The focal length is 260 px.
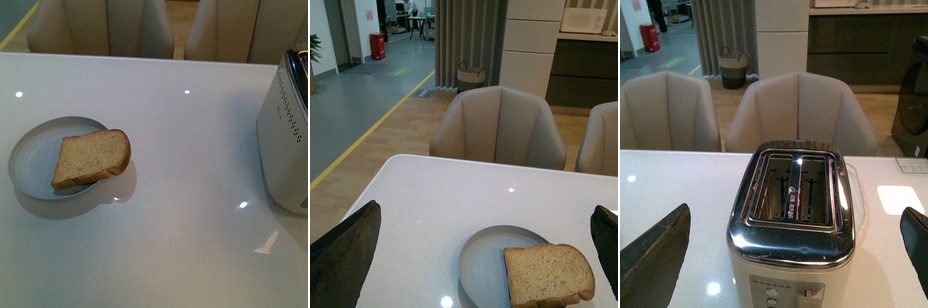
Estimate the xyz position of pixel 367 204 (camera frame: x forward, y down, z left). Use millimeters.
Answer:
(92, 18, 35)

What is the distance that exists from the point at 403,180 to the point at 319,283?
0.684 meters

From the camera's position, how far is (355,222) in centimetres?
8.2

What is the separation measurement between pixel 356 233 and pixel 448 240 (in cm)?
48.5

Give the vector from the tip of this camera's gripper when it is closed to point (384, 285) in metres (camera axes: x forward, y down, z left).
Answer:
(0.347, 0.211, 0.150)

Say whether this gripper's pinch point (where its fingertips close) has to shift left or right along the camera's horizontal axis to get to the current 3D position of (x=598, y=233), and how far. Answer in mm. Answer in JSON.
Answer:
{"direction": "right", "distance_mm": 42}

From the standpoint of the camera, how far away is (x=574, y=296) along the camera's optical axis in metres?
0.391

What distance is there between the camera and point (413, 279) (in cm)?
45.6

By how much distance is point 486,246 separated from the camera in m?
0.517

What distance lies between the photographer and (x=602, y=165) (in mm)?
900

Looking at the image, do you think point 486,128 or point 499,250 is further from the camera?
point 486,128

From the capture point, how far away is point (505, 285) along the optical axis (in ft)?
1.457

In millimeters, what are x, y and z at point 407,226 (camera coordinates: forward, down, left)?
(572, 164, 126)

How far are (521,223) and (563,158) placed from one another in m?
0.359

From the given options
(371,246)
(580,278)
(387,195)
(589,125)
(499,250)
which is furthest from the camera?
(589,125)

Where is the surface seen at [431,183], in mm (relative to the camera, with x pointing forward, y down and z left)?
(726, 83, 92)

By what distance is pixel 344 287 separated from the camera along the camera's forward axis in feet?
0.246

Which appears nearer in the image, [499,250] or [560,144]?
[499,250]

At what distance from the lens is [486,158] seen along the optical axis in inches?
38.23

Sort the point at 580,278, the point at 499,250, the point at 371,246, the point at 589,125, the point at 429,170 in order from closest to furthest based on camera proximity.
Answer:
the point at 371,246 → the point at 580,278 → the point at 499,250 → the point at 429,170 → the point at 589,125

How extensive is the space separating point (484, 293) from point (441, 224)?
19.0 centimetres

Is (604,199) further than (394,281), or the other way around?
(604,199)

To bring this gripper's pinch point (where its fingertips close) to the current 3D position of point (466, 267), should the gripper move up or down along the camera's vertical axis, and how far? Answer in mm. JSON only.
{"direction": "down", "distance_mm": 190}

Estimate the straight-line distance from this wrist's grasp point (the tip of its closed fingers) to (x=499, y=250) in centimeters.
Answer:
44.8

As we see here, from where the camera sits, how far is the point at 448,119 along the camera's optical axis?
0.906 m

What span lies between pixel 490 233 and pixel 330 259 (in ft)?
1.607

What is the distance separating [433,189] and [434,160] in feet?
0.503
